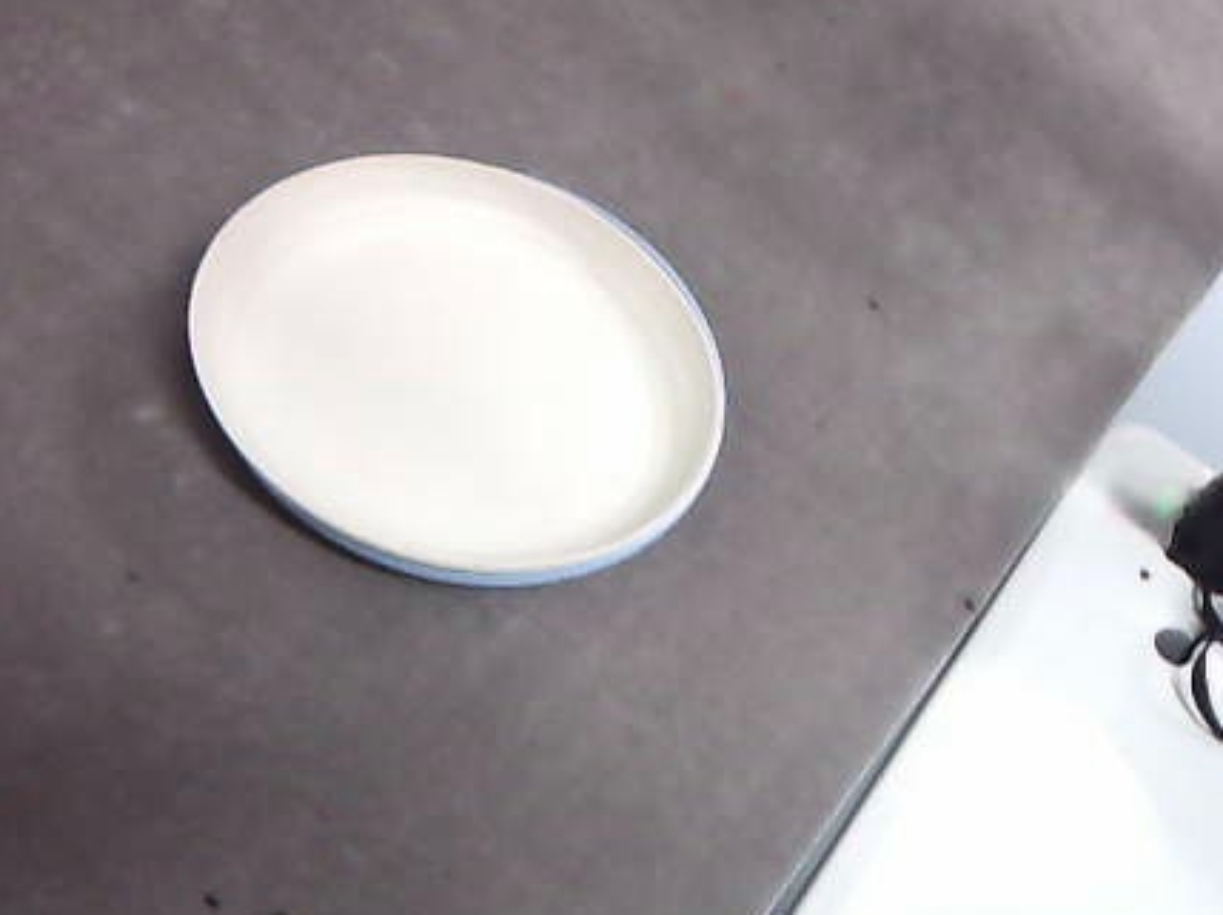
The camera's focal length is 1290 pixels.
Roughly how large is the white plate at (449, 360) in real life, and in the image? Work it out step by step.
Real size ≈ 20.3 cm
Edges: (195, 284), (715, 457)
Size in pixels = √((715 - 195)² + (457 - 284)²) = 548 px
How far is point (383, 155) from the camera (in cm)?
54.2
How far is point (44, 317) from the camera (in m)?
0.49
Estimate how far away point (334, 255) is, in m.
0.53
